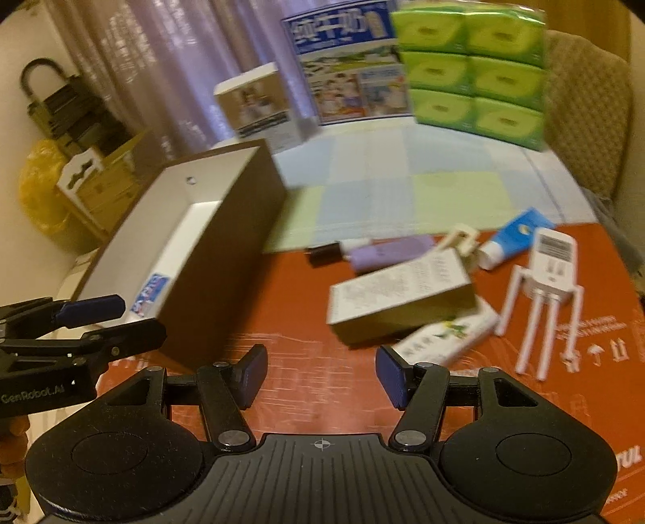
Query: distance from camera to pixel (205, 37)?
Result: 1.08 meters
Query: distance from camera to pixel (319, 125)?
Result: 0.65 meters
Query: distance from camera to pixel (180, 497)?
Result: 0.04 meters
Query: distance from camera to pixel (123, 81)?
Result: 1.21 meters
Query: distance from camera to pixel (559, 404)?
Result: 0.21 meters
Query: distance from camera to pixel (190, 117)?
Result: 1.48 meters
